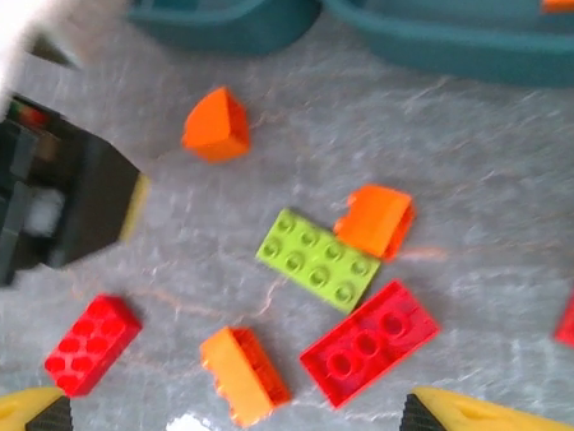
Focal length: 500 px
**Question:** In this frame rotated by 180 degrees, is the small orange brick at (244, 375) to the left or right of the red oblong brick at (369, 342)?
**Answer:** right

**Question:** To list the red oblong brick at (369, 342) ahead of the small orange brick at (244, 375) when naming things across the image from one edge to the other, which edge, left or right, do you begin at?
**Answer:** right

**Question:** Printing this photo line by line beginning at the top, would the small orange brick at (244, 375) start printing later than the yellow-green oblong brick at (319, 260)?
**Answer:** yes

